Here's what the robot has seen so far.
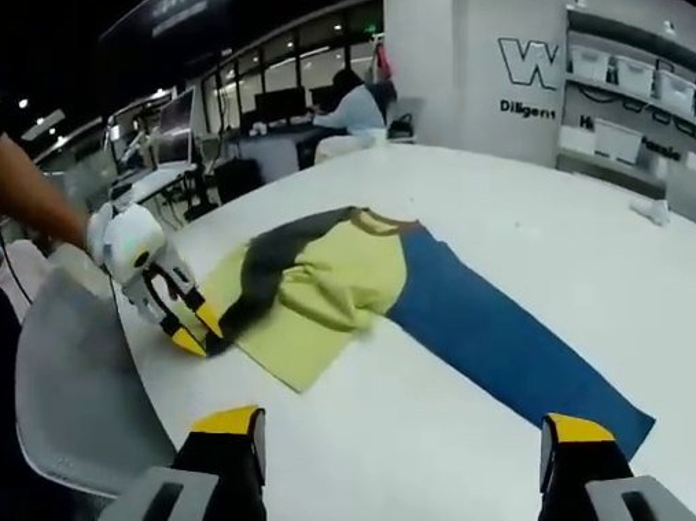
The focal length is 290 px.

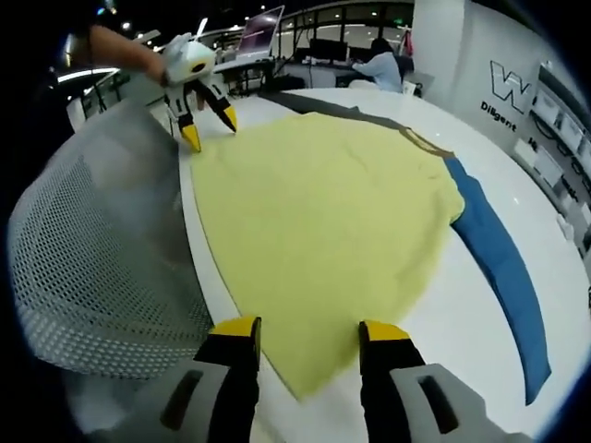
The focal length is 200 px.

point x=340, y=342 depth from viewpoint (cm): 11.8
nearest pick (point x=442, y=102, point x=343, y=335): point x=343, y=335
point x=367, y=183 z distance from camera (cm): 22.3
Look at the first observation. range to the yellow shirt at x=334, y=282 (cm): 34.3
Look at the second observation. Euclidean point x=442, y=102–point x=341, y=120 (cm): 242.5
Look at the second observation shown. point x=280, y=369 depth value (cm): 10.5
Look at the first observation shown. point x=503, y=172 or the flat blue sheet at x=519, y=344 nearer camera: flat blue sheet at x=519, y=344
